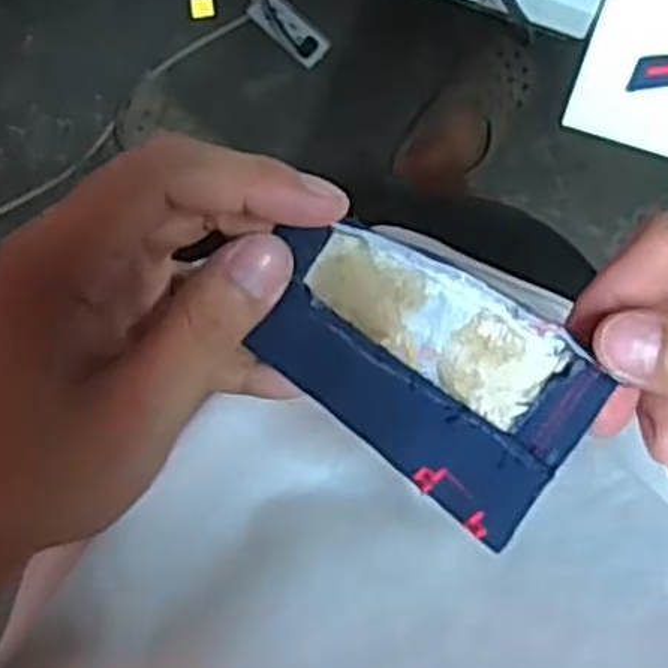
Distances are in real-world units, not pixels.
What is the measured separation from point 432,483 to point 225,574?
0.07 m

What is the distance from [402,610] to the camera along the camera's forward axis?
312 millimetres

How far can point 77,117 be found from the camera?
4.137 ft

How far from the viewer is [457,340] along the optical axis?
0.28m

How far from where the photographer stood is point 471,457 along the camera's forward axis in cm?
28.3

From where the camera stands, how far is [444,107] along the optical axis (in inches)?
49.18

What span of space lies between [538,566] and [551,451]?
0.193 feet

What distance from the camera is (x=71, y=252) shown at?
25.3cm

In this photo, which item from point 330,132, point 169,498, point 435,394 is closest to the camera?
point 435,394

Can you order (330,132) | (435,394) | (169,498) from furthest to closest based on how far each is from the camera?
(330,132) > (169,498) > (435,394)

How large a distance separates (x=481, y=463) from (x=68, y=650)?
5.18 inches

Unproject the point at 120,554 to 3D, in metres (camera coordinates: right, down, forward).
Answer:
(-0.069, 0.070, 0.343)

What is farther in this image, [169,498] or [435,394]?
[169,498]

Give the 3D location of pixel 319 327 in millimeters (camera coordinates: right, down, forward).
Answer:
(-4, -3, 278)

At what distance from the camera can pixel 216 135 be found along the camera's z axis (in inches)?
49.59

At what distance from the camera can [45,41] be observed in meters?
1.22

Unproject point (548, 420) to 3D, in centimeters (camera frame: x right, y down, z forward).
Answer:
(5.8, 2.2, 28.3)

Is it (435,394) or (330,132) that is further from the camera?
(330,132)

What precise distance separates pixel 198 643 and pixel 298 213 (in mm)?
126

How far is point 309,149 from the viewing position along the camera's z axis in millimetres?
1304

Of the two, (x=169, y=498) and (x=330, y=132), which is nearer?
(x=169, y=498)

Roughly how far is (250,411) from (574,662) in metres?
0.14

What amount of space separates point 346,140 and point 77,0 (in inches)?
15.35
